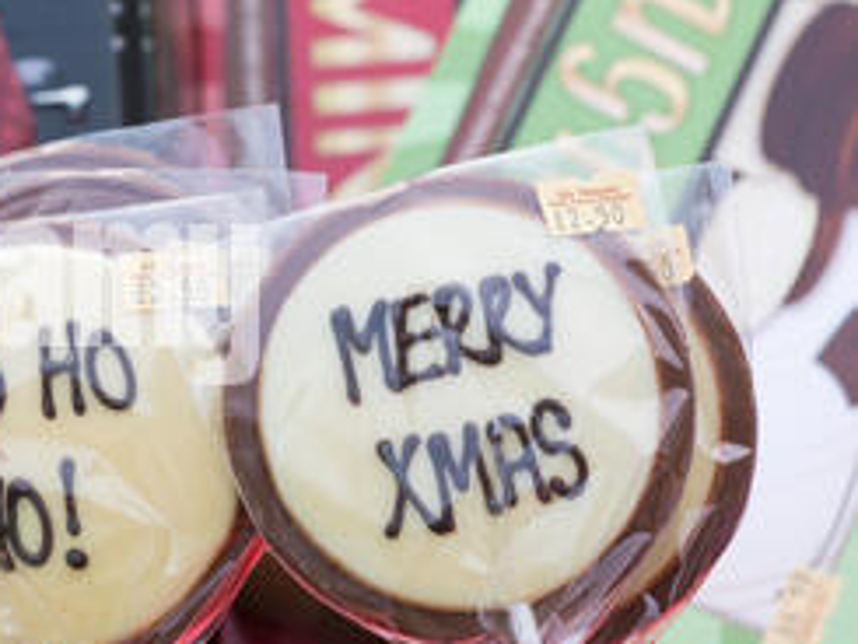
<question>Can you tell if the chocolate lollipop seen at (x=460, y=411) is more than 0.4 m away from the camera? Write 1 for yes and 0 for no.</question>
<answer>1</answer>
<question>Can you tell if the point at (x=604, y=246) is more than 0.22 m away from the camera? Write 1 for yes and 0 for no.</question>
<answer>1</answer>
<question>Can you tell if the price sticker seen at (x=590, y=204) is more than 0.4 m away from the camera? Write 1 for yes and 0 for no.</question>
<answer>1</answer>
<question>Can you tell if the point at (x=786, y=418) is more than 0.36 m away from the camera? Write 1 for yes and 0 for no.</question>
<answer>1</answer>
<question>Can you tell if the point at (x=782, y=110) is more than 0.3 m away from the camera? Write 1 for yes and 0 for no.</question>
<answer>1</answer>
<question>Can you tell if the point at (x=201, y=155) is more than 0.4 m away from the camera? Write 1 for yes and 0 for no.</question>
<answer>1</answer>
